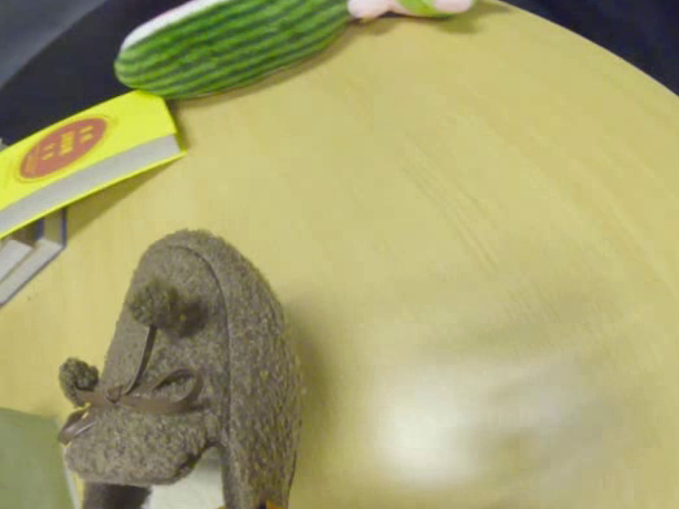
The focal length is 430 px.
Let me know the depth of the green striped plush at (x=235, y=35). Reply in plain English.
Relative to the camera, the green striped plush at (x=235, y=35) sits at a depth of 39.5cm.

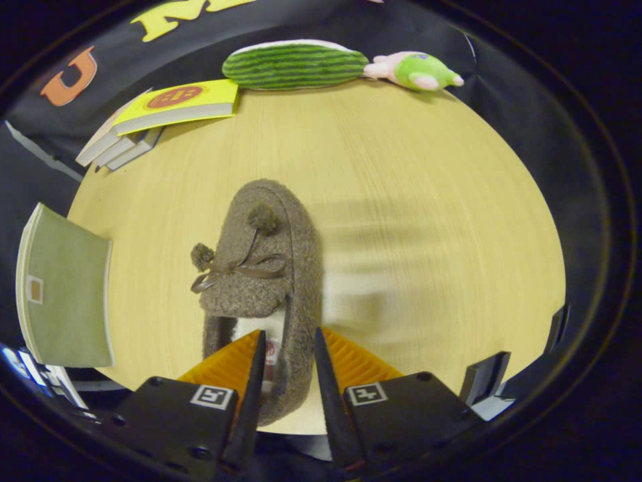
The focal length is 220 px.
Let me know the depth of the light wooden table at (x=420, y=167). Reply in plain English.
Relative to the camera, the light wooden table at (x=420, y=167) sits at a depth of 25.1cm.

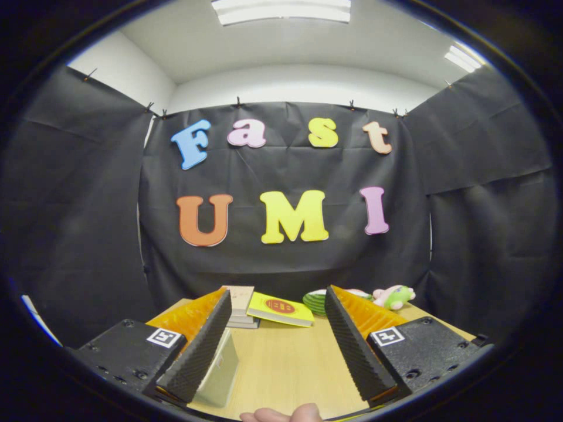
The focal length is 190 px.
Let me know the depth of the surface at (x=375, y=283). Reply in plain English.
Relative to the camera, the surface at (x=375, y=283) sits at a depth of 99.6cm.

